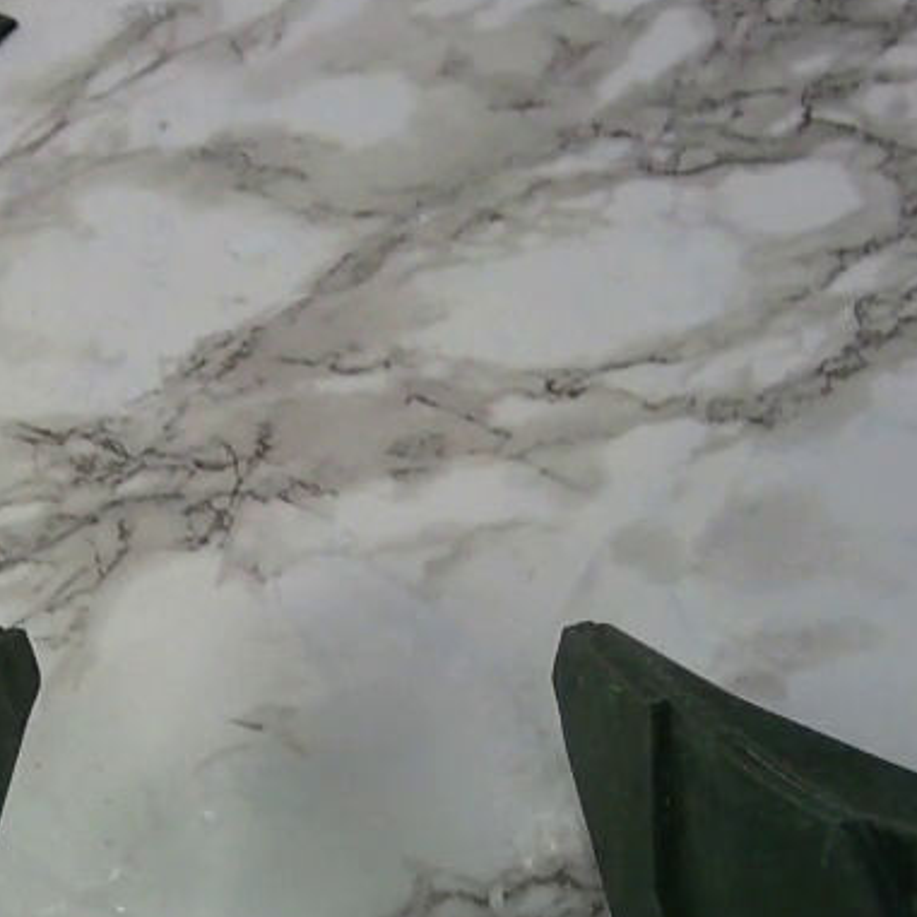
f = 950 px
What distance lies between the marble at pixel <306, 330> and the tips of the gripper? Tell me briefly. approx 12.3 cm
